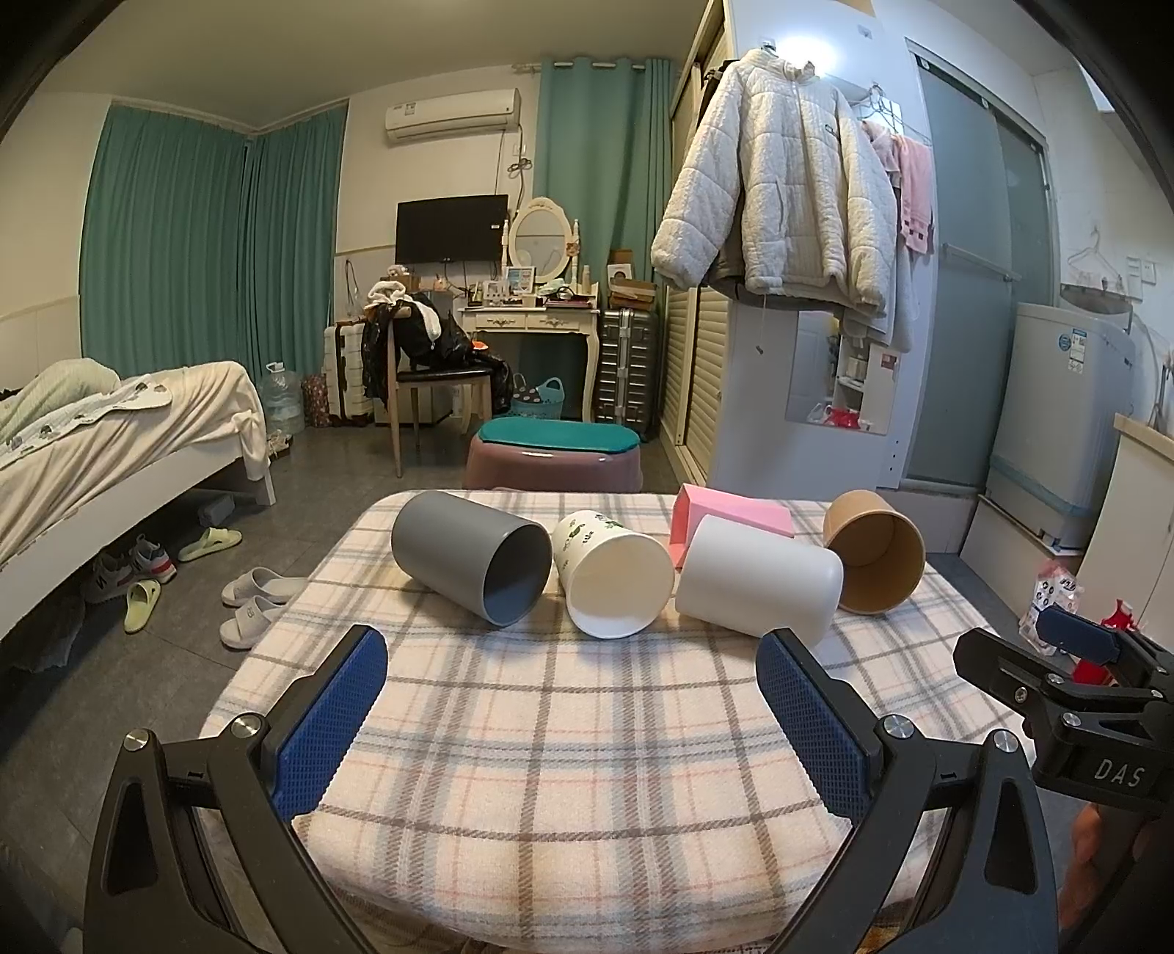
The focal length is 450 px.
Input: Which way do you tap the grey cup @ column 470, row 556, left or right in this view, to open the gap between it and the brown paper cup @ column 874, row 551?
Output: Left
Input: If you pull the brown paper cup @ column 874, row 551 toward the centre of the photo, on which side of it are you, left or right?
Output: Left
